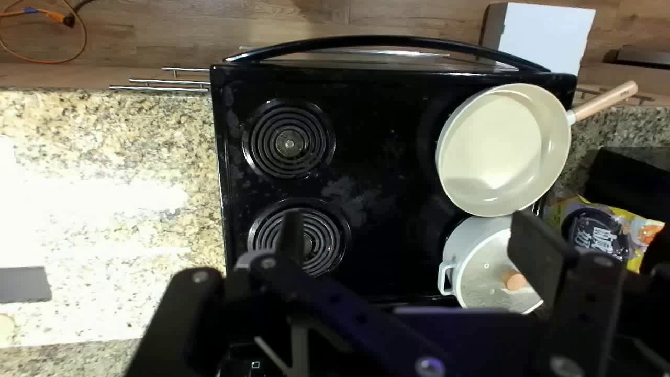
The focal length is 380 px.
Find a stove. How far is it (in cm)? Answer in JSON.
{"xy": [328, 126], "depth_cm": 76.7}
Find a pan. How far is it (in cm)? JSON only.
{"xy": [503, 140], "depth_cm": 84.1}
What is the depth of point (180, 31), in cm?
152.8
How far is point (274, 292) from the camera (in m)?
0.103
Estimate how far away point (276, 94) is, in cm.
72.5
